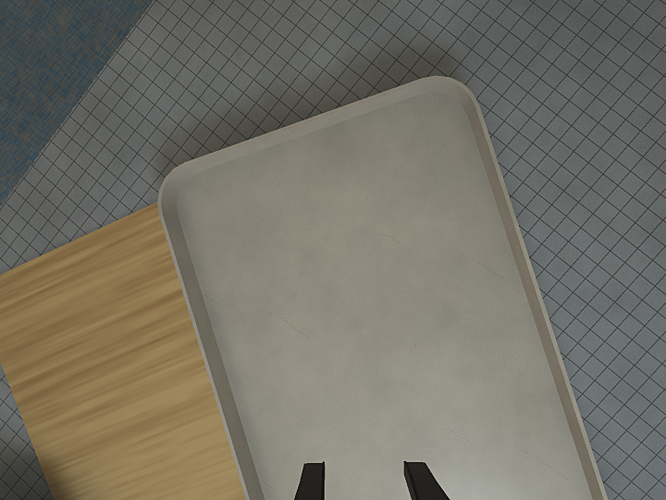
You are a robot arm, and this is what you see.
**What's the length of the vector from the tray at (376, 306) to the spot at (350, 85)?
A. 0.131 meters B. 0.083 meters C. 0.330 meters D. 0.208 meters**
A.

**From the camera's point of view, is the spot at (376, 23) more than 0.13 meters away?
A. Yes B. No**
A.

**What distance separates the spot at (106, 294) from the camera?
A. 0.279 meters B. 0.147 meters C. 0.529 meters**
A.

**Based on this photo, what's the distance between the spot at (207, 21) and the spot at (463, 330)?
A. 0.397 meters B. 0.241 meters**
B.

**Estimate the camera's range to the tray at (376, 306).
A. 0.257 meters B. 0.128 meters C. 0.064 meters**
A.

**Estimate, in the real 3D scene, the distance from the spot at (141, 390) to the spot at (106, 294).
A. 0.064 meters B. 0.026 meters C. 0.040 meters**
A.

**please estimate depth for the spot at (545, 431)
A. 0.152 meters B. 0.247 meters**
B.

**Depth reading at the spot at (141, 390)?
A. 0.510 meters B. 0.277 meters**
B.

